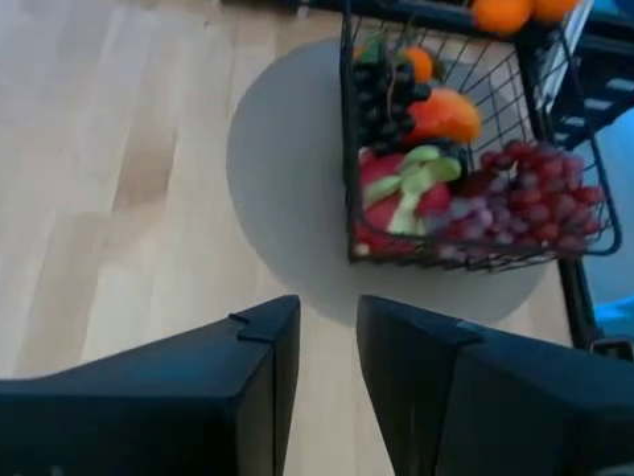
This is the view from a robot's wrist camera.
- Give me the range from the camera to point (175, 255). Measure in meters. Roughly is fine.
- 0.39 meters
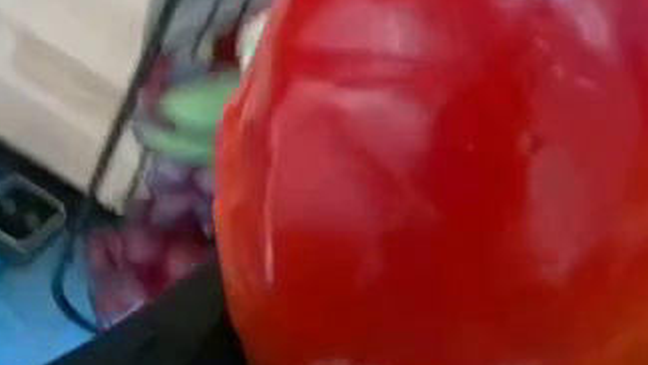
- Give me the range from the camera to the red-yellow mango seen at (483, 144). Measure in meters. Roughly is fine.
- 0.07 meters
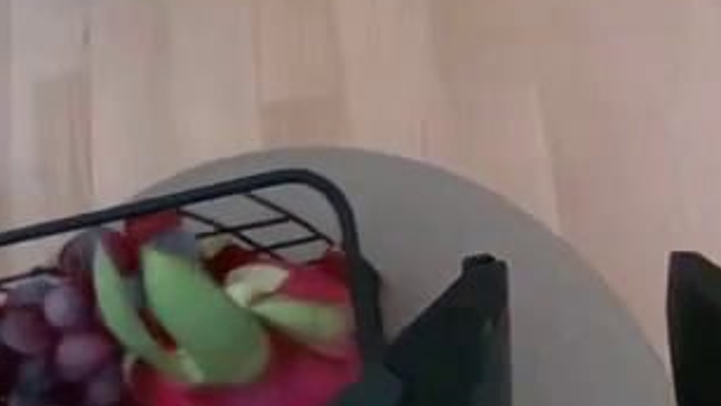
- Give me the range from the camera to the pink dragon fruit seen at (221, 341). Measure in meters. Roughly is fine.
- 0.22 meters
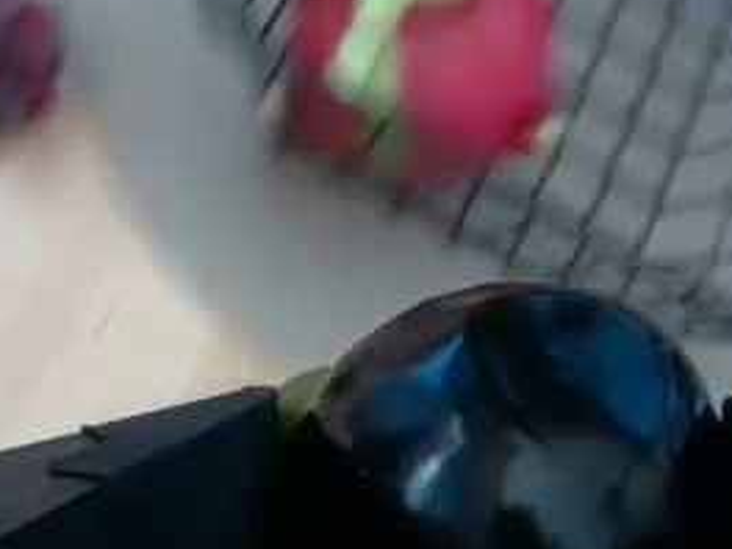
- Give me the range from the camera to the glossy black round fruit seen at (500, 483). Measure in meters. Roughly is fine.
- 0.09 meters
